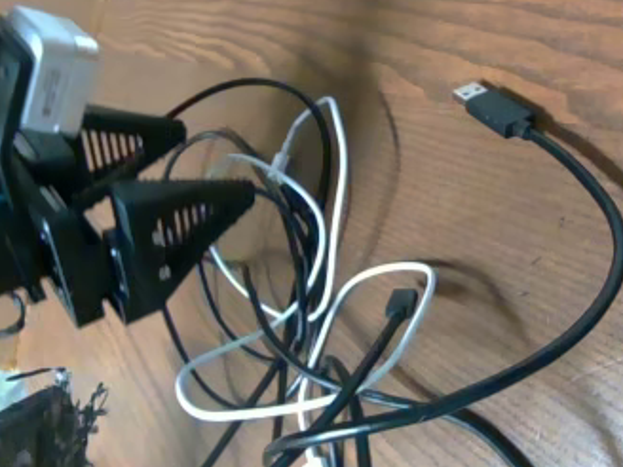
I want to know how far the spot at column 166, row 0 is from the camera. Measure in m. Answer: It's about 0.631 meters away.
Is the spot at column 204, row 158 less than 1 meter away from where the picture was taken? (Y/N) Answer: Y
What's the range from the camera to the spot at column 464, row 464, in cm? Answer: It's about 24.2 centimeters away.
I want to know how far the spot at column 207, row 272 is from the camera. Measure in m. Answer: Somewhere near 0.456 meters.
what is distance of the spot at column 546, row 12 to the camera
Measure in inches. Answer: It's 9.4 inches away.
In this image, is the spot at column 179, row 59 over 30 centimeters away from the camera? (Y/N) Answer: Y
